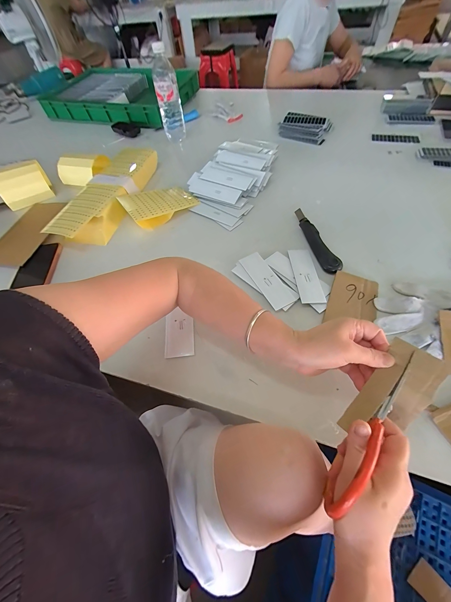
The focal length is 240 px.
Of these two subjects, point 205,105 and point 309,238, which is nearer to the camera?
point 309,238

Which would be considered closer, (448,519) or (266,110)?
(448,519)

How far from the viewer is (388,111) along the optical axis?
77.0 cm

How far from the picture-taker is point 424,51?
112.2 cm

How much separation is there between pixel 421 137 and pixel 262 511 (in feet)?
3.179

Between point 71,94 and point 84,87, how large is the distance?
7.0cm

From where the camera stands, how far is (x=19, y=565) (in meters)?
0.143

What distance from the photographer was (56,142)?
0.930 metres

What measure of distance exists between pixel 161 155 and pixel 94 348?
79.1 centimetres

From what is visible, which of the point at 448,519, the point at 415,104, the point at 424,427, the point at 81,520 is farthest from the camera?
the point at 415,104

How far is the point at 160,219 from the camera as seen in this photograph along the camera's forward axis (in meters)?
0.571

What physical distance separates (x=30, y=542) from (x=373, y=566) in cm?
26.1

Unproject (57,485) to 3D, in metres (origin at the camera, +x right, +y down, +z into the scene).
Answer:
(-0.126, 0.138, 0.177)

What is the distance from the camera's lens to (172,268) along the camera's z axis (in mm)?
338

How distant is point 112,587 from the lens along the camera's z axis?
0.631 feet

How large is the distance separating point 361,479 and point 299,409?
5.21 inches

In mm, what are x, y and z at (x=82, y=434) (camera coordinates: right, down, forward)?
(-126, 117, 209)

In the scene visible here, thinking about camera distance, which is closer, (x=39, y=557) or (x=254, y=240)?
(x=39, y=557)

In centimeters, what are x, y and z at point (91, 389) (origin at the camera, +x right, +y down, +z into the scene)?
(-12.8, 8.4, 22.6)

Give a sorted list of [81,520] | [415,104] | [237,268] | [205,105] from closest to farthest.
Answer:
1. [81,520]
2. [237,268]
3. [415,104]
4. [205,105]

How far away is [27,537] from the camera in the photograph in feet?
0.495

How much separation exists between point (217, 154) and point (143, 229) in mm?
330

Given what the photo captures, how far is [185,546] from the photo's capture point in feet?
1.025
